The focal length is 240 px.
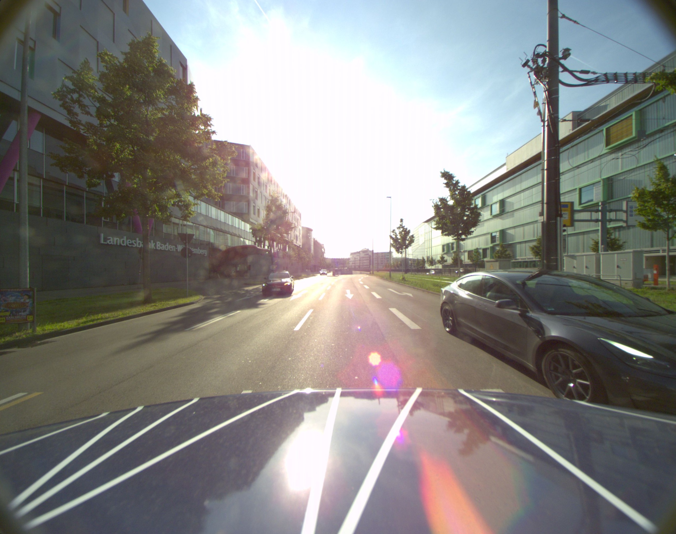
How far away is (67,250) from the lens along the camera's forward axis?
1697cm

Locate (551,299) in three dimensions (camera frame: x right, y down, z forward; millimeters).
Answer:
(3485, 488, 3907)

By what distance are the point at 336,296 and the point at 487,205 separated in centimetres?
6552

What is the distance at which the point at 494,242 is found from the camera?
5908 cm

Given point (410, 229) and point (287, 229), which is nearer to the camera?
point (410, 229)

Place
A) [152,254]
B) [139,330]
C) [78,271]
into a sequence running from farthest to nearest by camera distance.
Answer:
[152,254] > [78,271] > [139,330]

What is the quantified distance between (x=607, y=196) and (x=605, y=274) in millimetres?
31018

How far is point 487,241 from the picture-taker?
62741 mm

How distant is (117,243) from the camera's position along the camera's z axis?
2061 cm

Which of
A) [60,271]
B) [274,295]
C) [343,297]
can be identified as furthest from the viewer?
[60,271]

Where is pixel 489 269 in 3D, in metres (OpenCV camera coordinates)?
(6.31, 0.00, 9.94)

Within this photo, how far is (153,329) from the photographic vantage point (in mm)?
7140

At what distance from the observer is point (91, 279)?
60.9 feet

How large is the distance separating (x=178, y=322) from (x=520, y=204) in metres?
64.0

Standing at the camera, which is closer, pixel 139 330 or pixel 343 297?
pixel 139 330

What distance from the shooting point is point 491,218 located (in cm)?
6120

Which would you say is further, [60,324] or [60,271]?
[60,271]

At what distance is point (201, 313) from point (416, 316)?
8.27m

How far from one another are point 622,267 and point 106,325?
81.9 feet

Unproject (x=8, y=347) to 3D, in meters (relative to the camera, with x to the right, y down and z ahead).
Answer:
(-7.44, 1.75, 5.35)

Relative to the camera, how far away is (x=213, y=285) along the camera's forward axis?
77.8 feet

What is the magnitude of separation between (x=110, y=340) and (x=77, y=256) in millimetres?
18018

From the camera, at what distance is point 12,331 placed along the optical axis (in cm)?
668
